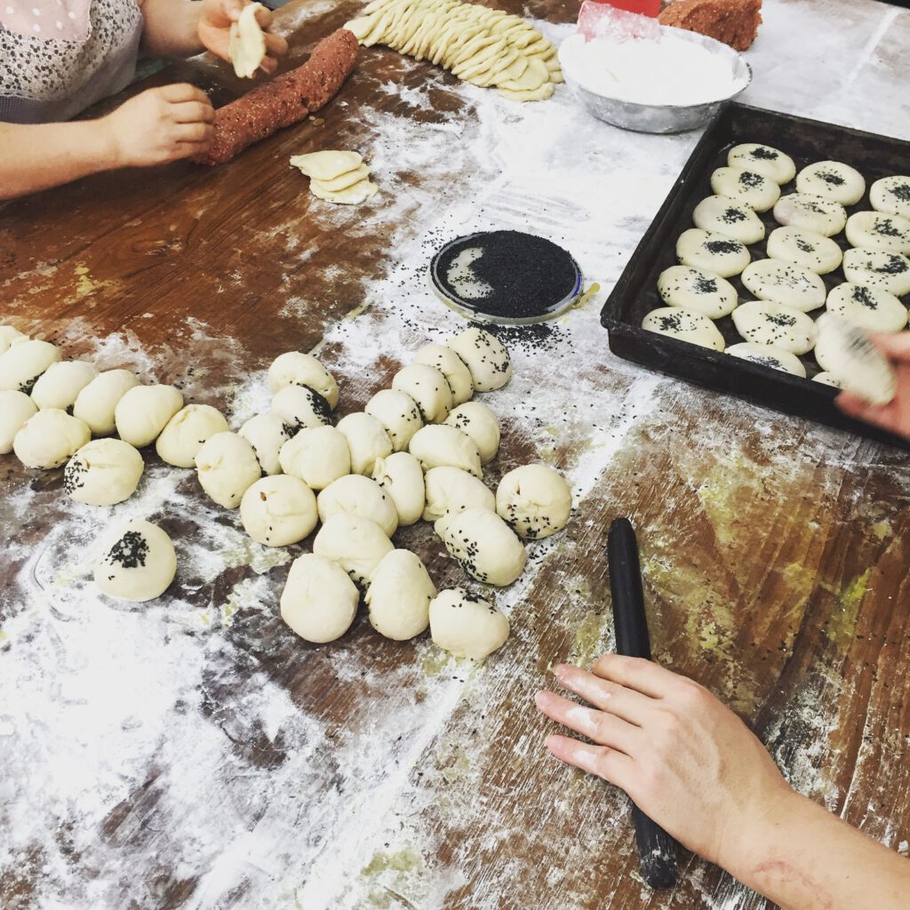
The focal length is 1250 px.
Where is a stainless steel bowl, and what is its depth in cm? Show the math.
Location: (659, 112)
Opposite edges: (585, 107), (751, 81)
Size in pixels = √((751 − 585)² + (107 − 81)²) = 168 px
Actual size ≈ 18.9 cm
Depth = focal length × actual size ÷ size in pixels = 1250 × 18.9 ÷ 168 = 140.6 cm
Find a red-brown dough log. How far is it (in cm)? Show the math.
Location: (282, 99)
Opposite edges: (196, 161), (356, 44)
Size in pixels = √((356 − 196)² + (161 − 44)²) = 198 px
Actual size ≈ 22.1 cm
Depth = focal length × actual size ÷ size in pixels = 1250 × 22.1 ÷ 198 = 139.5 cm
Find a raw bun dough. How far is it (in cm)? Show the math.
Location: (318, 599)
Opposite edges: (308, 554), (327, 641)
Size in pixels = √((327 − 308)² + (641 − 554)²) = 89 px
Actual size ≈ 6.8 cm
Depth = focal length × actual size ÷ size in pixels = 1250 × 6.8 ÷ 89 = 95.5 cm
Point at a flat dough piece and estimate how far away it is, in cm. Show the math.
Location: (697, 291)
Opposite edges: (657, 278), (735, 303)
Size in pixels = √((735 − 657)² + (303 − 278)²) = 82 px
Actual size ≈ 7.9 cm
Depth = focal length × actual size ÷ size in pixels = 1250 × 7.9 ÷ 82 = 120.4 cm
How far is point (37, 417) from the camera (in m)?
1.037
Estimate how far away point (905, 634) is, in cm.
96.2
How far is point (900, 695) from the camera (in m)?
0.930
